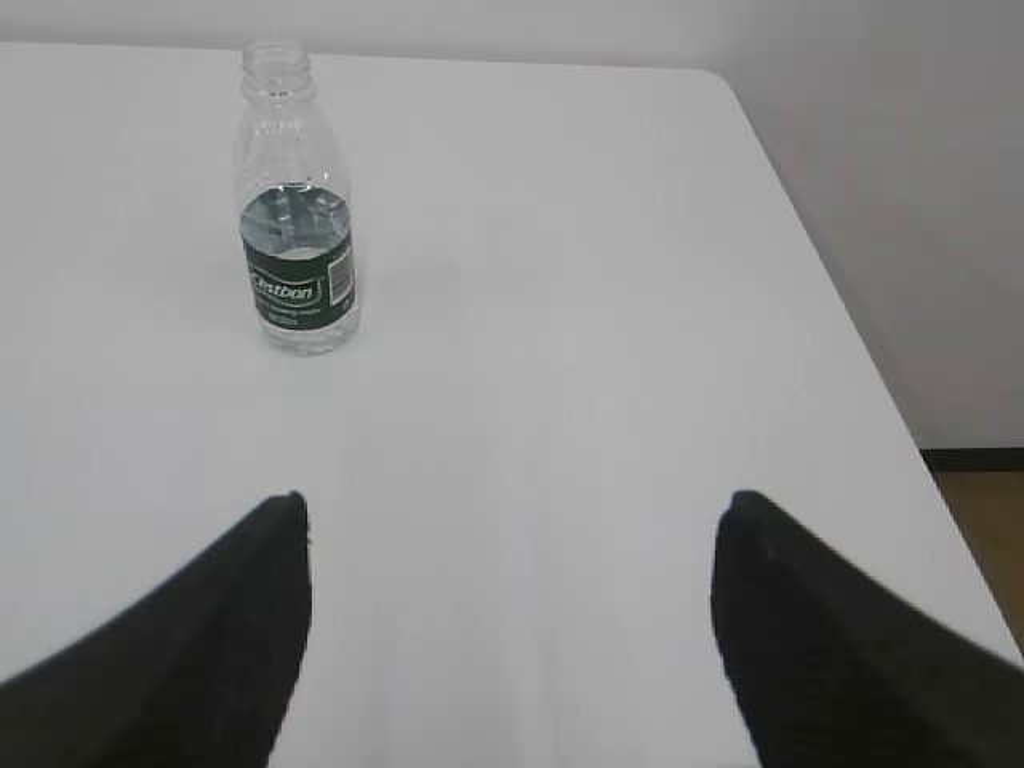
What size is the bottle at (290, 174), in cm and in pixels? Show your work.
Actual span ~ 16.1 cm
Edges: (280, 40), (304, 355)
Span in pixels = sqrt((304 - 280)**2 + (355 - 40)**2) = 316 px
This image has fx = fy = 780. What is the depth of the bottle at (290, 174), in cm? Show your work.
Depth = focal length * actual span / span in pixels = 780 * 16.1 / 316 = 39.7 cm
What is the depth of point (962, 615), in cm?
36.9
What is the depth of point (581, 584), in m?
0.36
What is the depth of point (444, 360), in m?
0.45
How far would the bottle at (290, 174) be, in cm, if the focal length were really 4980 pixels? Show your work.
Depth = focal length * actual span / span in pixels = 4980 * 16.1 / 316 = 253.7 cm
